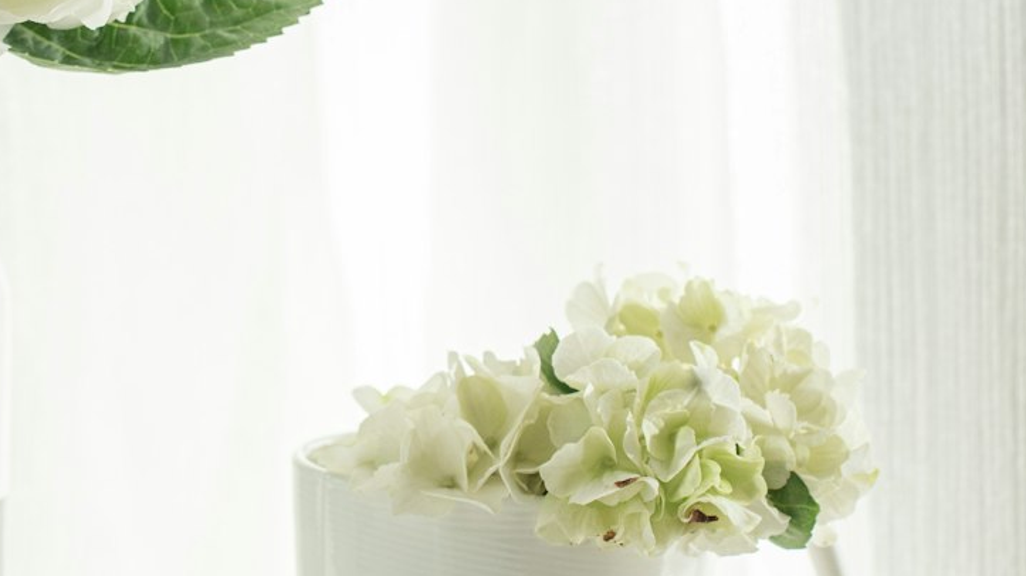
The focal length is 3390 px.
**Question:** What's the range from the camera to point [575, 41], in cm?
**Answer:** approximately 86.2 cm

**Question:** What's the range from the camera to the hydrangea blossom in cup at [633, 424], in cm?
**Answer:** approximately 60.3 cm

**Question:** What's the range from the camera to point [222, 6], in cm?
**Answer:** approximately 67.0 cm

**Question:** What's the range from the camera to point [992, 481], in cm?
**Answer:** approximately 78.0 cm

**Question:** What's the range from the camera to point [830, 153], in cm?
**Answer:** approximately 80.7 cm

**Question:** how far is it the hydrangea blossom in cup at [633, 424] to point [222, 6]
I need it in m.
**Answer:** approximately 0.125 m

